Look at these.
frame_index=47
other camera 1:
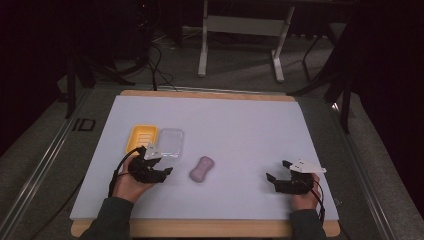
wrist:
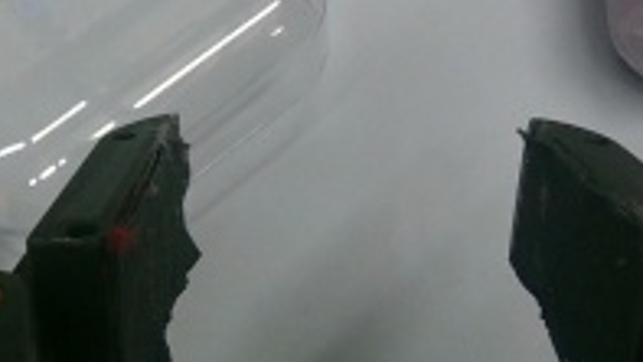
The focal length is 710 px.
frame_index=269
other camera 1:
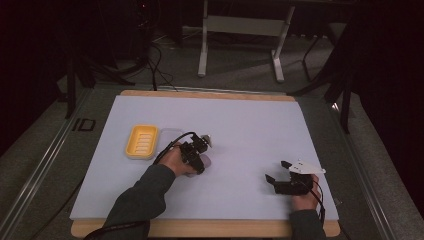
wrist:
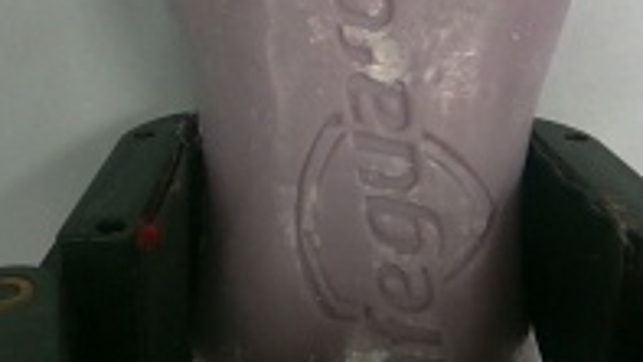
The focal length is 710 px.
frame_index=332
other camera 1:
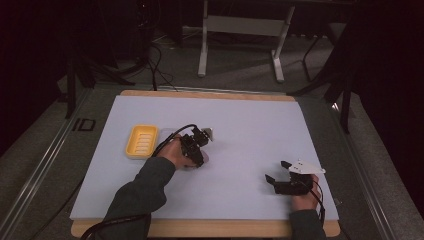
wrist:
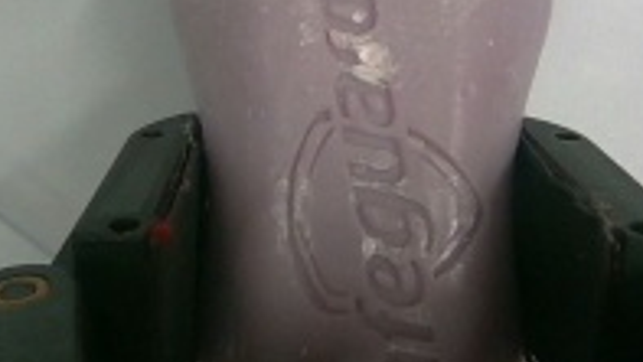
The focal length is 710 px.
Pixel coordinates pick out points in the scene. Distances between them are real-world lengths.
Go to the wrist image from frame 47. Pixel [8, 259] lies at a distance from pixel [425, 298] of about 92 mm.
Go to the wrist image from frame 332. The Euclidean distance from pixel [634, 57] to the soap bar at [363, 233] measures 80 mm.
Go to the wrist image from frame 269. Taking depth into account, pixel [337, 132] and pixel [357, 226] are 11 mm apart.
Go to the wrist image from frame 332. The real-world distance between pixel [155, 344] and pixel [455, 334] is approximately 34 mm.
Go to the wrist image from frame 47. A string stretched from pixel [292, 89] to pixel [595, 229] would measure 98 mm.
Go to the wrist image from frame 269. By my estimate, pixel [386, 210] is 79 mm from the camera.
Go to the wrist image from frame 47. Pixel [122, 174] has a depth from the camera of 86 mm.
